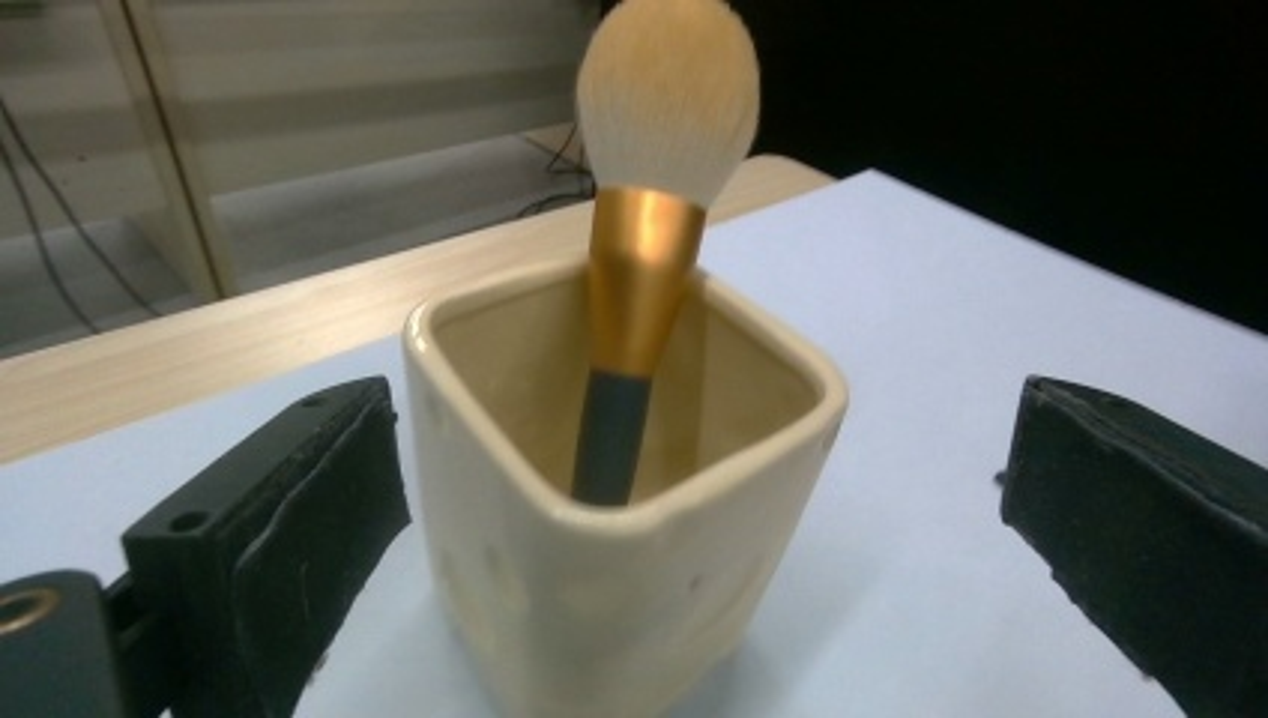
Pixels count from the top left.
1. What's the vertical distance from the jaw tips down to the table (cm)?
12.2 cm
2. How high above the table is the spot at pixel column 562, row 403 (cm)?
6.3 cm
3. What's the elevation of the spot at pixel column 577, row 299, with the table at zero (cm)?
9.7 cm
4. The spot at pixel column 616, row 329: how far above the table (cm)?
10.2 cm
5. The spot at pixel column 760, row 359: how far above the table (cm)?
10.0 cm
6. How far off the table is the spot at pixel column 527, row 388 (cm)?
7.3 cm
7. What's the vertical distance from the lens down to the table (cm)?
19.7 cm
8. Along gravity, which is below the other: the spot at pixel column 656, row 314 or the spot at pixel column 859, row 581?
the spot at pixel column 859, row 581
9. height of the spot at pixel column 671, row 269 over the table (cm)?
11.6 cm
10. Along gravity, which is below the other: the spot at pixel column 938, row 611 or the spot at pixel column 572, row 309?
the spot at pixel column 938, row 611
